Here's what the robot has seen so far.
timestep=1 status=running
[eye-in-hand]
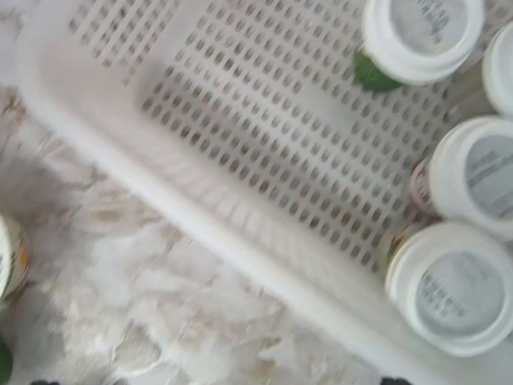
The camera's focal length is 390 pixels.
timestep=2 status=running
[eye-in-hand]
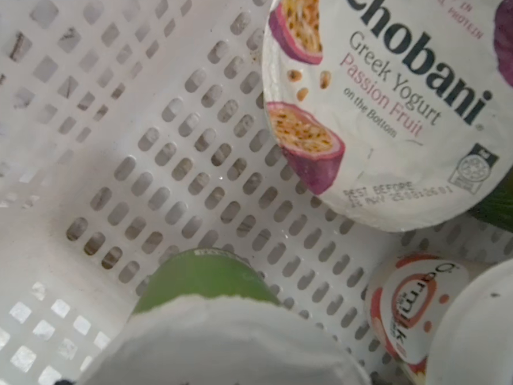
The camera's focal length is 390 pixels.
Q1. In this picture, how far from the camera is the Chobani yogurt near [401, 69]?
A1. Roughly 12.5 cm

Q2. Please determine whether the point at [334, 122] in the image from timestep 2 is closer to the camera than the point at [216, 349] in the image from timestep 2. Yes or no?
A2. No

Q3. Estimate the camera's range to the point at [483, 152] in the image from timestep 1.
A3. Roughly 24.7 cm

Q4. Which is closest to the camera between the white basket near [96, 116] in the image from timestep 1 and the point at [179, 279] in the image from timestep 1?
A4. The white basket near [96, 116] in the image from timestep 1

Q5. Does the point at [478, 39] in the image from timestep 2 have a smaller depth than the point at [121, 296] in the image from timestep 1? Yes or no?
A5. Yes

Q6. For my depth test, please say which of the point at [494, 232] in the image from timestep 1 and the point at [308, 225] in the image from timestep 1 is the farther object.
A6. The point at [308, 225] in the image from timestep 1

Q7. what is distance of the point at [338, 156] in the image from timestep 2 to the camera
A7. Roughly 12.7 cm

